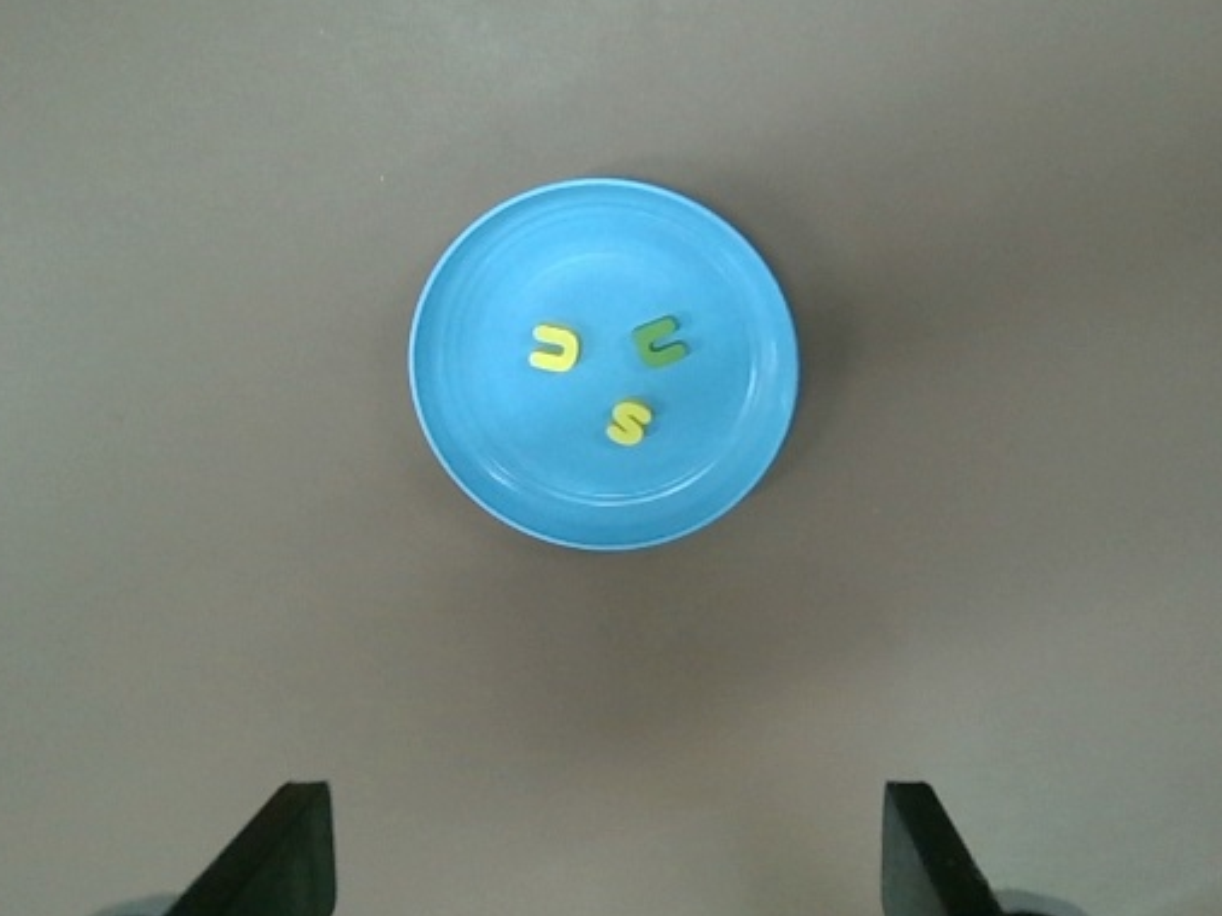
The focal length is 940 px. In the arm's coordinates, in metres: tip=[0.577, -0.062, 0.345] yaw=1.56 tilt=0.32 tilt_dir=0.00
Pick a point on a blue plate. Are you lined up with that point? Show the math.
Blue plate: pixel (596, 259)
Spot straight below the gripper: (646, 301)
Gap right in the image ≈ -0.024 m
Gap up in the image ≈ 0.023 m
Image right, in the arm's axes = (cos(yaw), sin(yaw)) = (cos(1.56), sin(1.56)) = (0.011, 1.000)
Image up, in the arm's axes = (-sin(yaw), cos(yaw)) = (-1.000, 0.011)
Move = gap right × image right + gap up × image up = -0.024 × (0.011, 1.000) + 0.023 × (-1.000, 0.011) = (-0.023, -0.024) m
Goal = tip + move = (0.577, -0.062) + (-0.023, -0.024) = (0.554, -0.086) m
Length of the move = √((-0.023)² + (-0.024)²) = 0.033 m
Lined up (within 0.02 m)? 0.033 ≥ 0.02, so no
